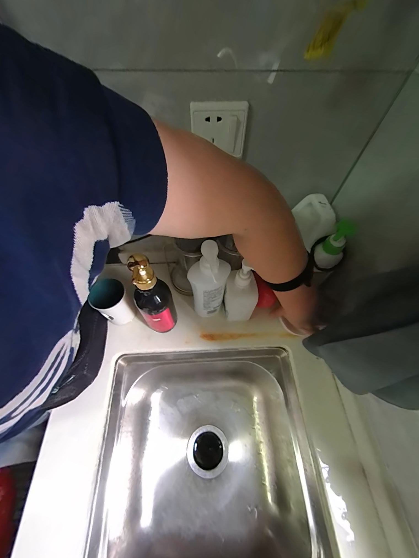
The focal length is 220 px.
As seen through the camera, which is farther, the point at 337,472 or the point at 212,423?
the point at 212,423

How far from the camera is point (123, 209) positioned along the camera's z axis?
16.3 cm

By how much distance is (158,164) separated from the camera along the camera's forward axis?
0.530 ft

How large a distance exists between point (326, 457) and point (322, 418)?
0.202 ft

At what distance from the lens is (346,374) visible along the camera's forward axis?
1.023 ft

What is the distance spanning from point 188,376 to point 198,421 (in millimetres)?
123

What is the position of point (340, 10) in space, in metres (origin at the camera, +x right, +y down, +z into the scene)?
(0.128, -0.261, 0.212)

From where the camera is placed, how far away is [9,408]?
20.3 cm

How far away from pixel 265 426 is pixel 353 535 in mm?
250

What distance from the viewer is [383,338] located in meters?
0.24

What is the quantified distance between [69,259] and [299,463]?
53.9 cm

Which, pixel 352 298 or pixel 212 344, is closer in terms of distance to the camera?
pixel 352 298

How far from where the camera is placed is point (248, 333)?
0.52m

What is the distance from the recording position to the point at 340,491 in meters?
0.37

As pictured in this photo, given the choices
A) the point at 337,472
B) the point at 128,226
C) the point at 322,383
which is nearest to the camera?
the point at 128,226

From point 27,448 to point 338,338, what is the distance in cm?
75.0

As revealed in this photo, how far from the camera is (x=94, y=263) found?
20.7cm

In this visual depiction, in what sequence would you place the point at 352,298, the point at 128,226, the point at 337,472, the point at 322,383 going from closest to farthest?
the point at 128,226, the point at 352,298, the point at 337,472, the point at 322,383

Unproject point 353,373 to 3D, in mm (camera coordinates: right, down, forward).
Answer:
(198, 131, 299)

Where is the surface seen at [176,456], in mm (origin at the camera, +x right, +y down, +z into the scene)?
(-87, 463, 568)

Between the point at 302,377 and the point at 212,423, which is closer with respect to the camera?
the point at 302,377

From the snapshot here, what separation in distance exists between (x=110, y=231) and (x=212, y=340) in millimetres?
381

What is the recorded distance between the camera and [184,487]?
1.758ft
